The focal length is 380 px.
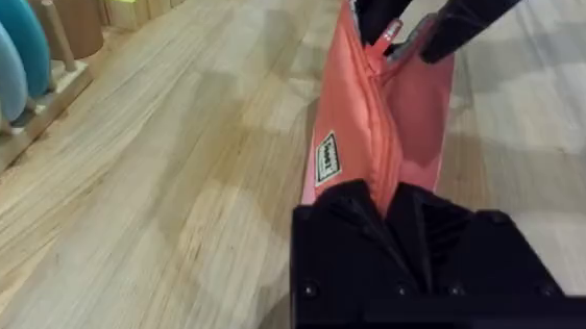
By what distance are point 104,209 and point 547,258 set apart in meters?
0.299

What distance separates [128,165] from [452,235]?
0.222 m

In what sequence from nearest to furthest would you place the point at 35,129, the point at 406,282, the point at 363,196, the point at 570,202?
the point at 406,282
the point at 363,196
the point at 35,129
the point at 570,202

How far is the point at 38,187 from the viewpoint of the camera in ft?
0.807

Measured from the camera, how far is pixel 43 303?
200 millimetres

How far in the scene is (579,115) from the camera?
38.6cm

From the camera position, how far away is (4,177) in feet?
0.813

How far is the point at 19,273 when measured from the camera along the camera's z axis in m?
0.209

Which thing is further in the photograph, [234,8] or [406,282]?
[234,8]

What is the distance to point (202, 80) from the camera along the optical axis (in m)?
0.343

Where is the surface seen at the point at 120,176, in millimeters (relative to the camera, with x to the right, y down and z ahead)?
(-120, 8, 261)

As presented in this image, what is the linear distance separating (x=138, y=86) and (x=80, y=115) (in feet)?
0.174

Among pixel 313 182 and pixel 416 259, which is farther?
pixel 313 182

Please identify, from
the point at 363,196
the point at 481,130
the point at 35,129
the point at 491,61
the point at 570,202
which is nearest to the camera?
the point at 363,196

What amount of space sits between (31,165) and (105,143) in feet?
0.161

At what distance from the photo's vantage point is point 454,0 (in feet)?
0.540

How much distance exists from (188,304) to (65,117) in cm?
18.4

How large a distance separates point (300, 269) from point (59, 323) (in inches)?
6.15

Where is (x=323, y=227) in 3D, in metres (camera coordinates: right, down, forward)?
(0.011, 0.022, 0.131)

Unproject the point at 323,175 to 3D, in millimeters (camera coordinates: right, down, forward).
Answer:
(18, 7, 229)

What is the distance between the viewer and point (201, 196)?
0.851 feet

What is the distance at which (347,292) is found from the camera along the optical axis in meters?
0.107

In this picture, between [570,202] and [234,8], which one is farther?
[234,8]
